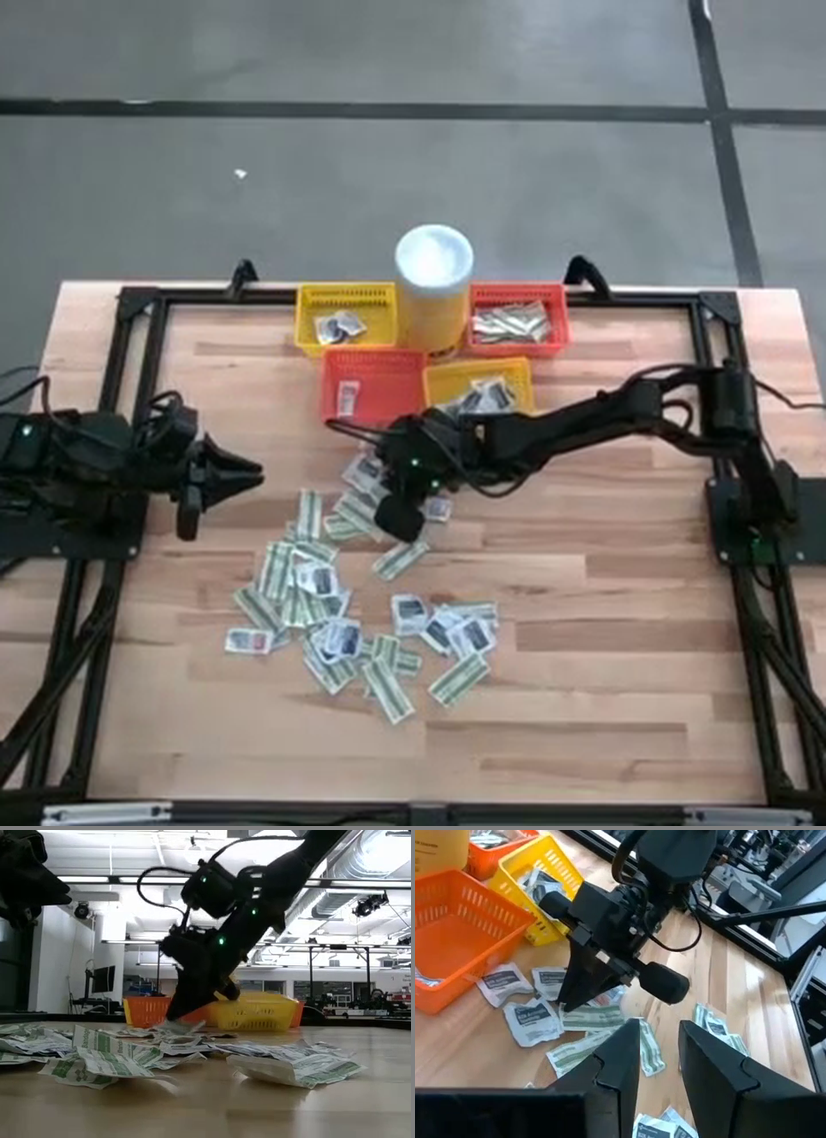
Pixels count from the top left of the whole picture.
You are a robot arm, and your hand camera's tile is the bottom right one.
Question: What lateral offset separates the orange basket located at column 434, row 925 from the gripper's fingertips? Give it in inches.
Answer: 9.6in left

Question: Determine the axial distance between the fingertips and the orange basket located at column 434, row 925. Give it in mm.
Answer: 229mm

